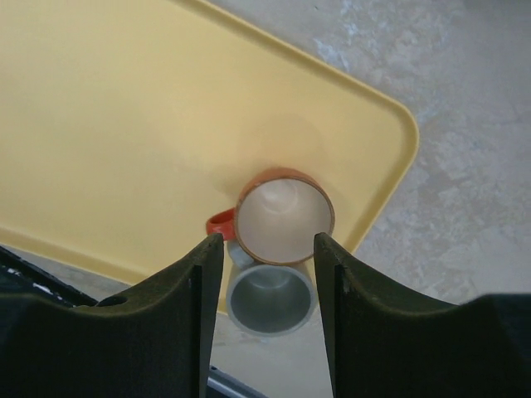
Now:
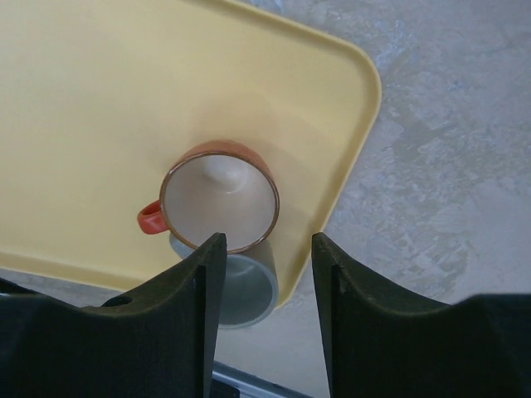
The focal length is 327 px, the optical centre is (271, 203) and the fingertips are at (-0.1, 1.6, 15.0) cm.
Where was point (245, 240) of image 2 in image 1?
[296, 254]
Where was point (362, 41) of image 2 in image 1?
[406, 102]
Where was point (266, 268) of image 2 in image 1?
[310, 281]
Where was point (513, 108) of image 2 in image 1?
[517, 169]
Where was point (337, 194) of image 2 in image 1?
[369, 225]
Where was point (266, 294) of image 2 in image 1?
[304, 305]
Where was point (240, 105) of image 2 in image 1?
[298, 140]
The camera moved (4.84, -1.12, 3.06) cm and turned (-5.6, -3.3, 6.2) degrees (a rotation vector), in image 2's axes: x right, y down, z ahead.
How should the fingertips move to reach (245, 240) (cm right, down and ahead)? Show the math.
Same point in image 1: (296, 254)
Lens distortion: small
Without the rotation = (296, 254) rotated by (5.6, 3.3, -6.2) degrees = (318, 218)
Disparity in x = 318 - 245 = 73 px
Pixels from centre = 318 - 271 = 47 px
Depth = (focal length · move right - pixels from centre · move ahead) / disparity = (327 · 4.84 - 47 · 3.06) / 73 = (1582.68 - 143.82) / 73 = 1438.86 / 73 = 19.7 cm
Right of the camera = (x - centre x) · depth / focal length = (245 - 271) · 19.7 / 327 = -1.6 cm
Down from the camera = (y - centre y) · depth / focal length = (240 - 203) · 19.7 / 327 = 2.2 cm
Offset = (right, down, depth) - fingertips = (-1.6, 2.2, 19.7) - (-0.1, 1.6, 15.0) = (-1.5, 0.6, 4.7) cm
Is that point where the fingertips would close? no
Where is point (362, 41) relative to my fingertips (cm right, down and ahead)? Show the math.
Same point in image 1: (406, 102)
Lens distortion: small
Without the rotation = (406, 102) rotated by (5.6, 3.3, -6.2) degrees = (420, 46)
Disparity in x = 420 - 362 = 58 px
Pixels from centre = 420 - 271 = 149 px
Depth = (focal length · move right - pixels from centre · move ahead) / disparity = (327 · 4.84 - 149 · 3.06) / 58 = (1582.68 - 455.94) / 58 = 1126.74 / 58 = 19.4 cm
Right of the camera = (x - centre x) · depth / focal length = (362 - 271) · 19.4 / 327 = 5.4 cm
Down from the camera = (y - centre y) · depth / focal length = (41 - 203) · 19.4 / 327 = -9.6 cm
Offset = (right, down, depth) - fingertips = (5.4, -9.6, 19.4) - (-0.1, 1.6, 15.0) = (5.5, -11.2, 4.4) cm
Is that point where the fingertips would close? no
